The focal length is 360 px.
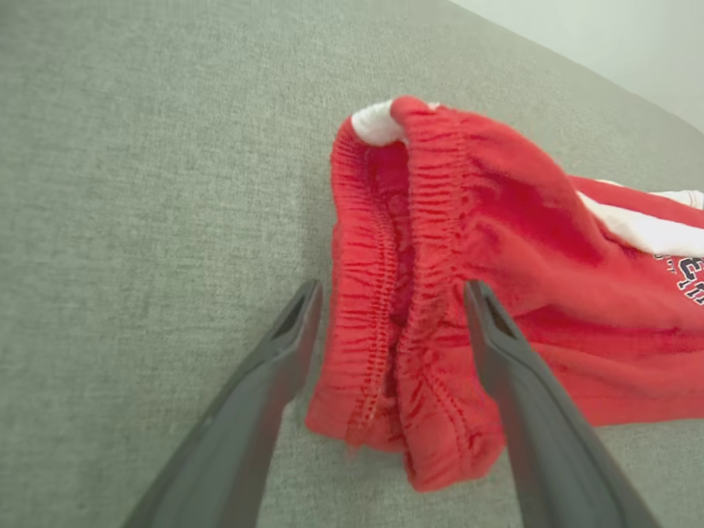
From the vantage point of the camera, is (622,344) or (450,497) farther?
(622,344)

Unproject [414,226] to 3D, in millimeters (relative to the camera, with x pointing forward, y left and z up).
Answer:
(95, -17, 10)

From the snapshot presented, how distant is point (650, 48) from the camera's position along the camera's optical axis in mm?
517

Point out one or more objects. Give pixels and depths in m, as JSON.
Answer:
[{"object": "waistband", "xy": [361, 278], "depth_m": 0.099}]

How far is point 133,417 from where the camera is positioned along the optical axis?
0.317 feet

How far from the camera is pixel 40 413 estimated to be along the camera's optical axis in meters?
0.09

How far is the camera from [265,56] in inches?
6.35

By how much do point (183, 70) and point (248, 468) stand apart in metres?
0.14

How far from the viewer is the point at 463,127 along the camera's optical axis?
3.74 inches

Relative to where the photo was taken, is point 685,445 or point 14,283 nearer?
point 14,283

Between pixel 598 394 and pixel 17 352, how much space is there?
7.58 inches

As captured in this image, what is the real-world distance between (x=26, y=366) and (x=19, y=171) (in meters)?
0.06

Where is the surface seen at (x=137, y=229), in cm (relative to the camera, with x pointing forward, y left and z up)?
(11.3, 6.4, 1.0)

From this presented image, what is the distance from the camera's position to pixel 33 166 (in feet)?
0.36

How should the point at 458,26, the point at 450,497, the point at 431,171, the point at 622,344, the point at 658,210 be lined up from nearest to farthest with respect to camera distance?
1. the point at 431,171
2. the point at 450,497
3. the point at 622,344
4. the point at 658,210
5. the point at 458,26

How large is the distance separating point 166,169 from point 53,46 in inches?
2.57

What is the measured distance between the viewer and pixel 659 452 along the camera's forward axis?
0.15 metres

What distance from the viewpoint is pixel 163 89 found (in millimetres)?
136
